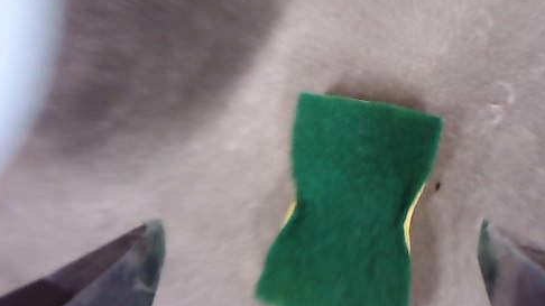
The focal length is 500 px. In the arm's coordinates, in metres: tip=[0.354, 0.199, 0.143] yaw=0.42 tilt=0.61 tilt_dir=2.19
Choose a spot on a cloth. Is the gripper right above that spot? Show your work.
Cloth: pixel (353, 216)
Going straight down, the gripper lands at: (348, 241)
Error right in the picture: about 0.002 m
Error up in the picture: about 0.011 m
Picture right, in the arm's axes = (cos(yaw), sin(yaw)) = (cos(0.42), sin(0.42)) = (0.913, 0.408)
Picture up, in the arm's axes = (-sin(yaw), cos(yaw)) = (-0.408, 0.913)
Move = error right * picture right + error up * picture up = 0.002 * (0.913, 0.408) + 0.011 * (-0.408, 0.913) = (-0.003, 0.011) m
New position = tip + move = (0.354, 0.199) + (-0.003, 0.011) = (0.351, 0.210) m
Length of the move = sqrt((-0.003)^2 + 0.011^2) = 0.011 m
Lined up (within 0.02 m)? 0.011 < 0.02, so yes
